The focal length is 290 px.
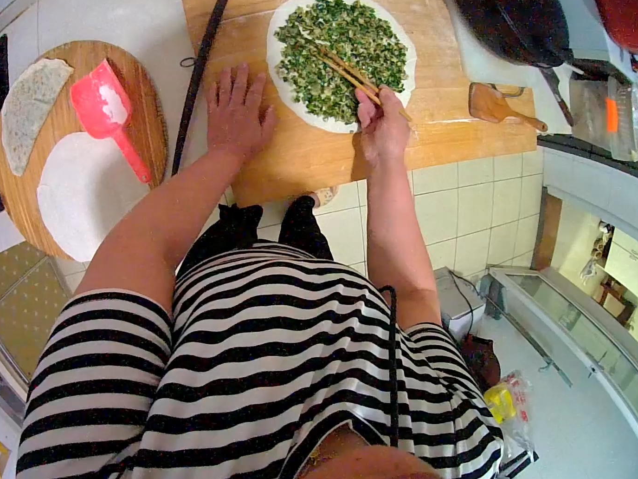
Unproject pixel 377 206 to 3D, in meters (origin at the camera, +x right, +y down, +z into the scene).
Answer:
(0.086, -0.048, 0.412)

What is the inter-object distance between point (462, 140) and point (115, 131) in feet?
2.104

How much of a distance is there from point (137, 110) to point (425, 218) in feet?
4.510

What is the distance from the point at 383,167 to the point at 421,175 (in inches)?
40.47

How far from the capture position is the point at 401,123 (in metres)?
0.395

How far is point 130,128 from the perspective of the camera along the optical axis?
364 millimetres

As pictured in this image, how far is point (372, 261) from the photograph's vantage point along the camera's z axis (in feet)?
1.377

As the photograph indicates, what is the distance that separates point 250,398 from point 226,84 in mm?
414

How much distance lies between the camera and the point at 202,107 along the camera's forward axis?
387mm

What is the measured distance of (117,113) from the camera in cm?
34.8

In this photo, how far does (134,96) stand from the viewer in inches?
13.87

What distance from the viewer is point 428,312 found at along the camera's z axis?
0.377m

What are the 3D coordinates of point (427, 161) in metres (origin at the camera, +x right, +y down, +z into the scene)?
(0.214, -0.149, 0.513)

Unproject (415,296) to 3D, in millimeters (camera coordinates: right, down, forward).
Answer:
(138, 78, 382)

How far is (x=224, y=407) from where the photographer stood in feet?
0.434

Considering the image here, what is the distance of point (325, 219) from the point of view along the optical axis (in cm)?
106.0

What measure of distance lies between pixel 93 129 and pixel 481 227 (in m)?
1.834
